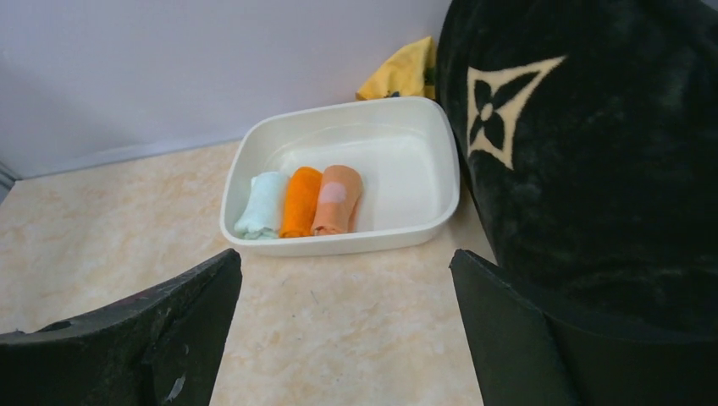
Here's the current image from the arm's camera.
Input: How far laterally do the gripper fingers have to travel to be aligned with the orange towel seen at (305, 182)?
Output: left: 8 centimeters
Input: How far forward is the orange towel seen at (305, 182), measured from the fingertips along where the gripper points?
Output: 32 centimeters
